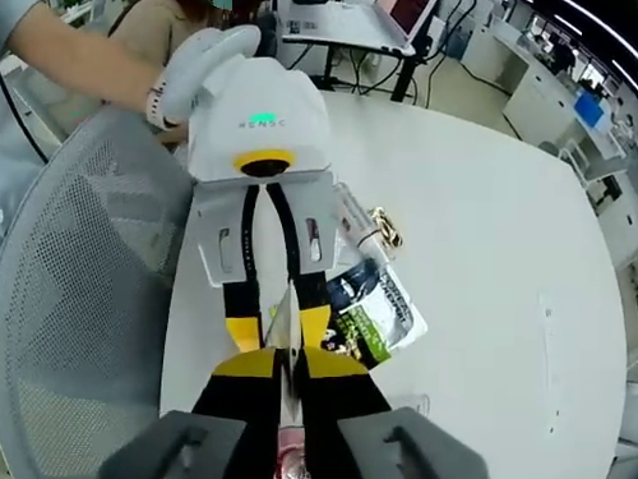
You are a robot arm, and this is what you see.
Relative to the camera, the spot at column 92, row 205 sits at a depth of 8.1 inches.
From the spot at column 466, row 95 to the spot at column 92, row 205 it is 118.9 inches.
The distance from the camera to the spot at column 151, row 109 is 6.8 inches.
Measured from the camera, the spot at column 466, row 95 is 85.8 inches away.
